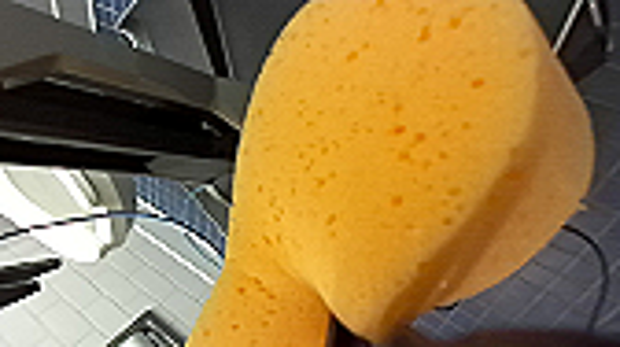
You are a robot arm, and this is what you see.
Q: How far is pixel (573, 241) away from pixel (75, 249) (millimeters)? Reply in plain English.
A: distance from pixel (573, 241) to pixel (75, 249) is roughly 998 millimeters
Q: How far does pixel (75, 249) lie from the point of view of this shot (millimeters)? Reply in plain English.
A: Pixel (75, 249) has a depth from the camera of 675 millimeters.
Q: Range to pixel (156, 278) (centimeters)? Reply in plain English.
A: Seen from the camera, pixel (156, 278) lies at a depth of 109.5 centimeters.
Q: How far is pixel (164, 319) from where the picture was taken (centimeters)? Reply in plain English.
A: Along the camera's viewing axis, pixel (164, 319) is 99.9 centimeters out.
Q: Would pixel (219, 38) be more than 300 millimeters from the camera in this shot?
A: Yes
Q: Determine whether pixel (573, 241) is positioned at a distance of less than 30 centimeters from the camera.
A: No
